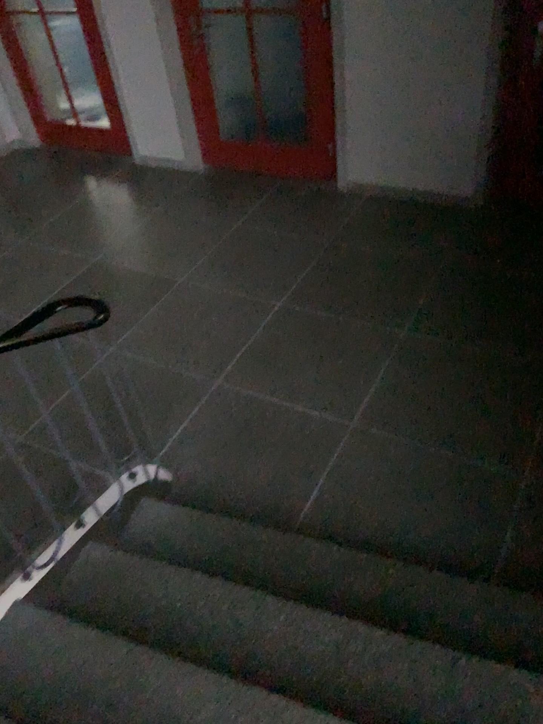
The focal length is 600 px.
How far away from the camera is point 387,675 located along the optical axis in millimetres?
1631

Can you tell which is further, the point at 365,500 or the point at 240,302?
the point at 240,302

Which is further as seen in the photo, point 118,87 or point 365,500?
point 118,87

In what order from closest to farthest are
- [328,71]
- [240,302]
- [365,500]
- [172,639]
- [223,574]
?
1. [172,639]
2. [223,574]
3. [365,500]
4. [240,302]
5. [328,71]

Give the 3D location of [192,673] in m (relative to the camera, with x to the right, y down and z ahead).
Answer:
(-0.20, 0.82, 1.55)

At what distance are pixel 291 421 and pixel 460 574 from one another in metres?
1.00

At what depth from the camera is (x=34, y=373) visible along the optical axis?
3.15 metres

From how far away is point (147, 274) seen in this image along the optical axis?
3.79 m

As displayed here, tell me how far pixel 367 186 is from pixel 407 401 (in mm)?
1994

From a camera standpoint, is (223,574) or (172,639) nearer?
(172,639)

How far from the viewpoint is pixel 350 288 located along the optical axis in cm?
343

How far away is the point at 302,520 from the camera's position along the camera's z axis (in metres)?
2.35

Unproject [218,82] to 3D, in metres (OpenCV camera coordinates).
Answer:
(-0.38, -1.98, 4.39)

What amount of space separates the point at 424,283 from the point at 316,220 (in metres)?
0.97

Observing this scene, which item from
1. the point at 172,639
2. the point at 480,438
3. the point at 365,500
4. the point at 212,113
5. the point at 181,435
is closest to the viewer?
the point at 172,639

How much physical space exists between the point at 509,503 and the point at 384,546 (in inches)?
20.5

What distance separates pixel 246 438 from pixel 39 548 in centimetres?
97

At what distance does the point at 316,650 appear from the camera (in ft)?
5.56

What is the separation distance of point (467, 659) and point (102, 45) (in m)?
4.59

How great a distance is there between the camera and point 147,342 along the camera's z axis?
328cm

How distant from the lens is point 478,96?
11.4 feet

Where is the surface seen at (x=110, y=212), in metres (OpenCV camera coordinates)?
(-1.18, -1.05, 4.45)

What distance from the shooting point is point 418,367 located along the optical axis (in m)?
2.91
